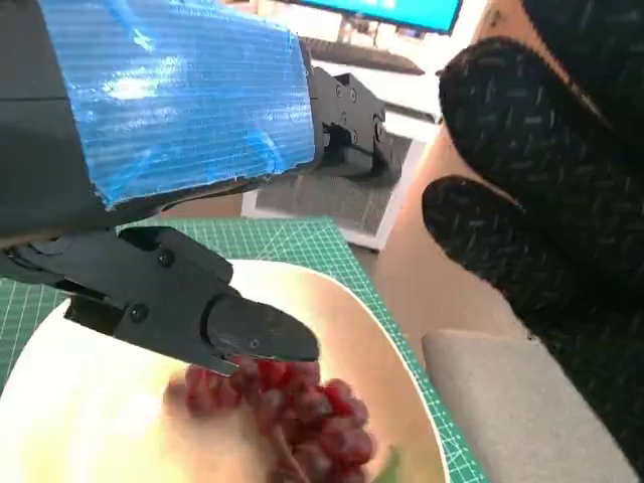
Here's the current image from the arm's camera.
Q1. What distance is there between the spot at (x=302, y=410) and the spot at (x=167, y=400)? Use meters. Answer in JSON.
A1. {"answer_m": 0.098}

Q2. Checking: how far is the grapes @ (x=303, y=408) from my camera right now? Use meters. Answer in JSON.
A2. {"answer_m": 0.240}

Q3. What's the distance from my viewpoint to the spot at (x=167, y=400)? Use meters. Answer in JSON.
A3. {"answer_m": 0.268}

